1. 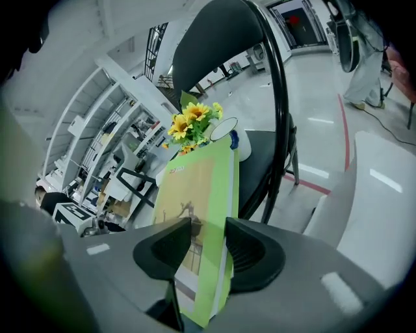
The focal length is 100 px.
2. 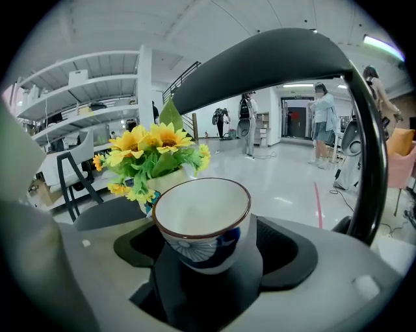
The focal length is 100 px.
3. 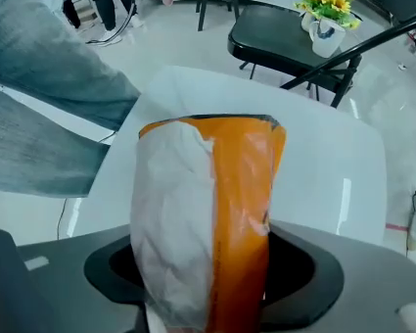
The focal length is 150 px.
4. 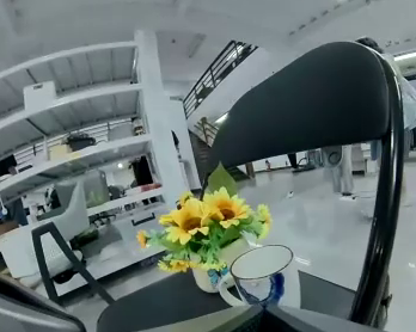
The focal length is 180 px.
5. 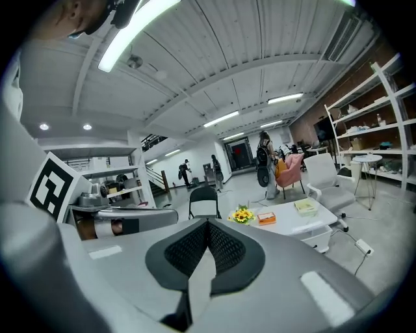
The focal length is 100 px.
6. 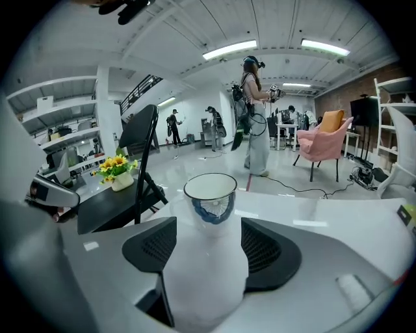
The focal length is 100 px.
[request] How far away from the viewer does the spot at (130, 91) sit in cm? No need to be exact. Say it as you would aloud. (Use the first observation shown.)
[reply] One hundred six centimetres
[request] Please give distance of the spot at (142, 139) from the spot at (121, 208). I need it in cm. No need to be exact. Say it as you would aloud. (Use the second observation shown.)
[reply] Twenty centimetres
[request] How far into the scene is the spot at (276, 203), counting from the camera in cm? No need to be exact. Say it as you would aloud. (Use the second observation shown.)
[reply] Seventy-two centimetres
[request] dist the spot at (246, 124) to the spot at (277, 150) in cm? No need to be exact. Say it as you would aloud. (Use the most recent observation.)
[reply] Two hundred nine centimetres
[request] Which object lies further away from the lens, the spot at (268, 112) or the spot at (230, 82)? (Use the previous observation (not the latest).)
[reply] The spot at (268, 112)
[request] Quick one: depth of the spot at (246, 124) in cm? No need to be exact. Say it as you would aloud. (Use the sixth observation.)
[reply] One hundred ten centimetres
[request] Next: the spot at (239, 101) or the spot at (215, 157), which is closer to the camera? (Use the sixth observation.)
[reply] The spot at (239, 101)
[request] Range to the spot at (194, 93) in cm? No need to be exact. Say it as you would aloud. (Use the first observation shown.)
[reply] Three hundred sixty-nine centimetres
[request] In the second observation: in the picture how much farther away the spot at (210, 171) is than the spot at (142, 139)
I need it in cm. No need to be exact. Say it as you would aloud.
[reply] One hundred forty-four centimetres
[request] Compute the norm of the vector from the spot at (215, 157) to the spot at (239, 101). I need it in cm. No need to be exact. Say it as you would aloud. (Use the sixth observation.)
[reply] One hundred sixty-three centimetres
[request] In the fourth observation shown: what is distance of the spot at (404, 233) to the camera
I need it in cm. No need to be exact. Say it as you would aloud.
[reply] Sixty-eight centimetres
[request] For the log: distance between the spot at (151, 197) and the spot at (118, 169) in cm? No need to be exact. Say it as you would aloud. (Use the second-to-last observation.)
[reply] Ninety-nine centimetres
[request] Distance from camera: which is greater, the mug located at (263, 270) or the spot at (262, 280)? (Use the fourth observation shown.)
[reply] The mug located at (263, 270)
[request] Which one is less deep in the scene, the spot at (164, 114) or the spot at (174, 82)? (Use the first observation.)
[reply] The spot at (174, 82)
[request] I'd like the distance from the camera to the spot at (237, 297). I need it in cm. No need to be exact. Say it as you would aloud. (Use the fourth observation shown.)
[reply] Twenty-five centimetres
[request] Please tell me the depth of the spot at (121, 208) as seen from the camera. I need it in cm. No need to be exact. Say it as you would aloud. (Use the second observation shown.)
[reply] Nineteen centimetres
